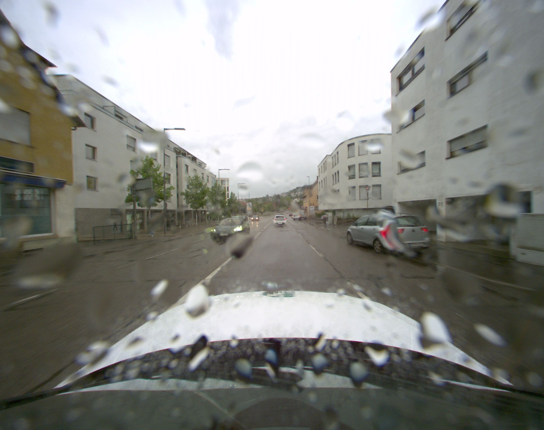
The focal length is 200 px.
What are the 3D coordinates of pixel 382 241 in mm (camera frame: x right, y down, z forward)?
(4028, 1028, 7679)

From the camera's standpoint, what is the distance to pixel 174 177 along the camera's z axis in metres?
38.5

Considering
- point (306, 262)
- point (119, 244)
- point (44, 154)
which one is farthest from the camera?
point (119, 244)

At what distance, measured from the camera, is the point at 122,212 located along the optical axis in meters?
24.1

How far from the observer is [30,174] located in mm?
8892

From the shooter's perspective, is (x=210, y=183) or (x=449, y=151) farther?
(x=210, y=183)

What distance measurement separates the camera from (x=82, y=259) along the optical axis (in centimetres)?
837

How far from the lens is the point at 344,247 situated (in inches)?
360

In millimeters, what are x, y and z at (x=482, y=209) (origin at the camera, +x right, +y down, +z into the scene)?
(10145, -213, 9987)

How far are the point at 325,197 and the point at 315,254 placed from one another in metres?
31.1

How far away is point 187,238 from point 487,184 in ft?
54.6

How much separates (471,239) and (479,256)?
2.85ft

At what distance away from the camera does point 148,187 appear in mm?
14896

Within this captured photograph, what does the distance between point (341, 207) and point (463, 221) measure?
18.8 m

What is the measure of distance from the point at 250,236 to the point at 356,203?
17.5 meters

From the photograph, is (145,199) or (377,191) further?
(377,191)

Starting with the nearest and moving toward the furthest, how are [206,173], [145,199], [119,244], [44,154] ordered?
1. [44,154]
2. [119,244]
3. [145,199]
4. [206,173]

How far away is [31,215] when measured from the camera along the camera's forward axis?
10.4m

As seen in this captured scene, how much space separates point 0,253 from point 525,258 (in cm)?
1689

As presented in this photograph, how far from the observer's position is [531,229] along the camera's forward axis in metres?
5.58

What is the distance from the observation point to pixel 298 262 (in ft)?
21.1

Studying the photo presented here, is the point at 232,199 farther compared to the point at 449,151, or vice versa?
the point at 232,199

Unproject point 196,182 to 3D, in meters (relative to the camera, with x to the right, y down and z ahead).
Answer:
(-13.59, -5.27, 34.94)
